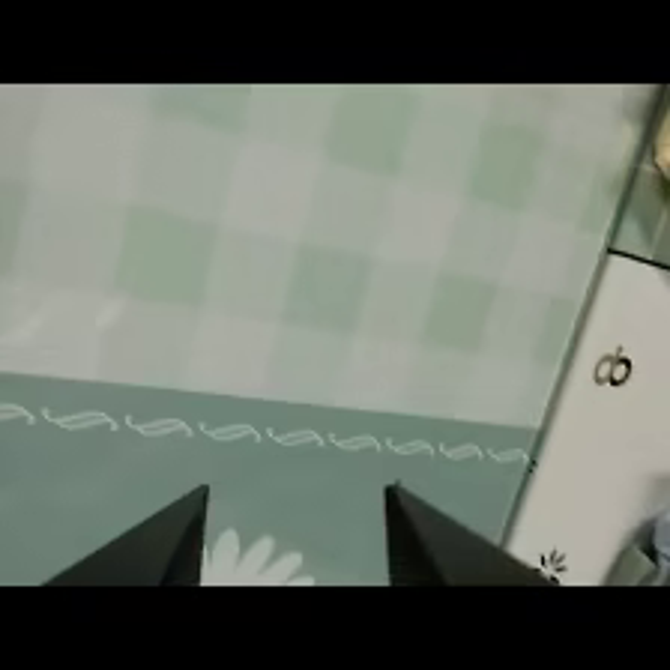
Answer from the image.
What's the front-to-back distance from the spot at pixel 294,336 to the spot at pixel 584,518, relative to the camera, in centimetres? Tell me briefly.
Just about 10.4cm.
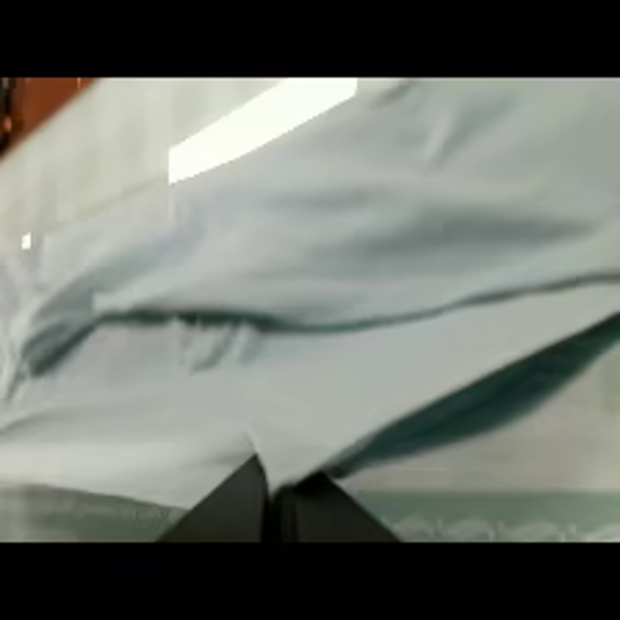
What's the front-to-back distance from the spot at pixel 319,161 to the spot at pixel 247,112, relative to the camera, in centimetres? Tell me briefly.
Just about 6.2cm.
